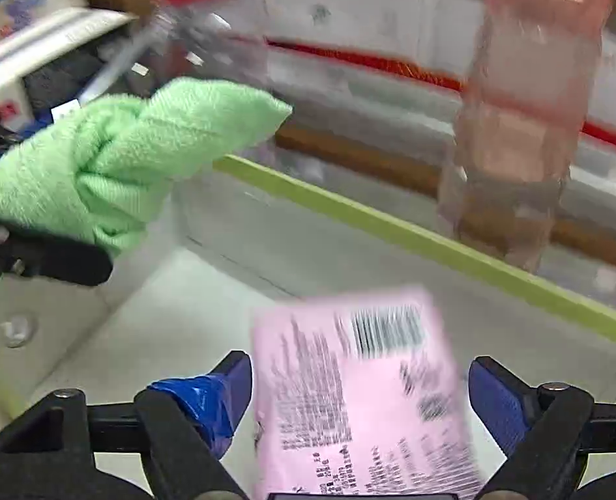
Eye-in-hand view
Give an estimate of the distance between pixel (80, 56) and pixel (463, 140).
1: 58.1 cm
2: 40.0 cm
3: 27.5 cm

3: 27.5 cm

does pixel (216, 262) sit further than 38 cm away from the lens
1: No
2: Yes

1: No

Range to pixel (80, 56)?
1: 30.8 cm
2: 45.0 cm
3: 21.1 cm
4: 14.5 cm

1: 30.8 cm

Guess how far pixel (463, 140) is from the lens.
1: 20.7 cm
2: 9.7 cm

1: 20.7 cm

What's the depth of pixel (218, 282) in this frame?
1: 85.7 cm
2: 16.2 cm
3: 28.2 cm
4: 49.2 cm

3: 28.2 cm

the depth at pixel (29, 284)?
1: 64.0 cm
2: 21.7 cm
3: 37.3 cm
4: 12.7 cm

2: 21.7 cm

